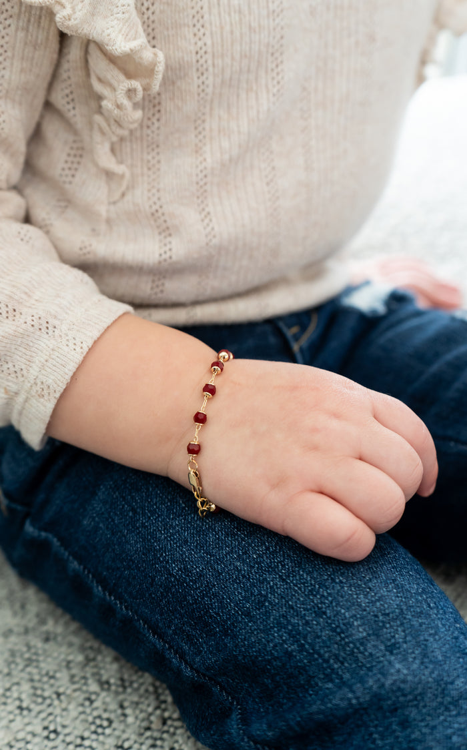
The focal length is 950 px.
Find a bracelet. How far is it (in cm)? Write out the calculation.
Position in the image: (195, 442)
Opposite edges: (200, 515), (221, 349)
Size in the image = √((221 − 200)² + (515 − 349)²) = 167 px
Physical size ≈ 4.4 cm
Depth = focal length × physical size ÷ size in the image = 950 × 4.4 ÷ 167 = 25.0 cm
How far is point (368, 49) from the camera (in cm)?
29.8
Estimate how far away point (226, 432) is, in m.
0.247
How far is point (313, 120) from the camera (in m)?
0.295
